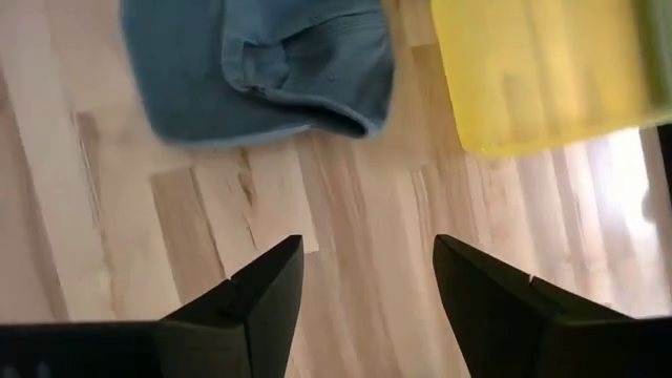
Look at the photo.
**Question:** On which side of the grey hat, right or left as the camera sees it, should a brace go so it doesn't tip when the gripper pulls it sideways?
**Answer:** right

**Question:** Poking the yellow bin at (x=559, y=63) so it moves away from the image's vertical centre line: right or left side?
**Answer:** left

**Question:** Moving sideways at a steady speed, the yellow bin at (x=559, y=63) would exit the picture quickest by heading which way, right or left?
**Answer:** right

